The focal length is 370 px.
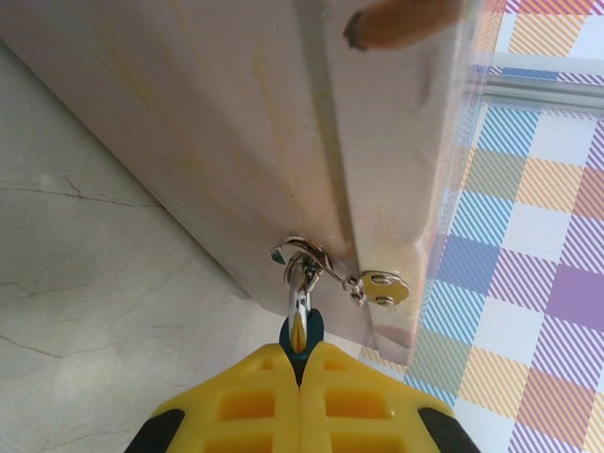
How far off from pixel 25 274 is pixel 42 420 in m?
0.051

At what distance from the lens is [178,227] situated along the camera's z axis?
144mm

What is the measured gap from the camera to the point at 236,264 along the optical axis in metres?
0.153

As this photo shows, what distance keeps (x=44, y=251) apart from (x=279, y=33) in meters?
0.092

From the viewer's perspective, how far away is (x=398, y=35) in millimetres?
38

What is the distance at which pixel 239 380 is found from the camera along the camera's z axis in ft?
0.238

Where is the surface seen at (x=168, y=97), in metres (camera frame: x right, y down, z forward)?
(-0.023, -0.023, 0.065)

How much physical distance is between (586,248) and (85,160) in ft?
2.413

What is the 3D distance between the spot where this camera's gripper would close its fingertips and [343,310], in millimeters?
66

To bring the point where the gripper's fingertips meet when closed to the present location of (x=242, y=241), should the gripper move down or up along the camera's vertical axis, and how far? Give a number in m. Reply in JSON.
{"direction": "up", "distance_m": 0.031}

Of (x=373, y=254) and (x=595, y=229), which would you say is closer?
(x=373, y=254)

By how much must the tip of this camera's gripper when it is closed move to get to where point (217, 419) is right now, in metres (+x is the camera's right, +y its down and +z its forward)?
(-0.014, -0.003, -0.030)

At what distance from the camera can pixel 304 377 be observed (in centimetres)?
7.3

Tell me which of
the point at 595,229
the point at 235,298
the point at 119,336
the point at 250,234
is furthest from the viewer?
the point at 595,229

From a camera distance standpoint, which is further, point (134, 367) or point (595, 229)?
point (595, 229)

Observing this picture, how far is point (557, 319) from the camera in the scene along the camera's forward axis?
1.947 ft

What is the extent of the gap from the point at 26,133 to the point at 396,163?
0.087 m

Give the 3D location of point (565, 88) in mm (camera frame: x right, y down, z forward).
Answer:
(473, -245, 643)

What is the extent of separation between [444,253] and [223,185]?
2.154 feet

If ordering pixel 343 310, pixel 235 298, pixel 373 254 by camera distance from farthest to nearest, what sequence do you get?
pixel 235 298 > pixel 343 310 > pixel 373 254

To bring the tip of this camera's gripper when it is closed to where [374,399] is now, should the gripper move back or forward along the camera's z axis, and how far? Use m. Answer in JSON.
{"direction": "back", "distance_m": 0.023}

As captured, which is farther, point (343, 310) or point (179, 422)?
point (343, 310)

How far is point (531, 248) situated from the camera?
629 millimetres

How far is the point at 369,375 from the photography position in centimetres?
7.4

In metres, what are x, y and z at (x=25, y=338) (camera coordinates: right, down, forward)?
(-0.075, 0.031, 0.101)

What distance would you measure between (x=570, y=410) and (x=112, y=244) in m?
0.706

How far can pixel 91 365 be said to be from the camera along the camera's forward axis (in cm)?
12.4
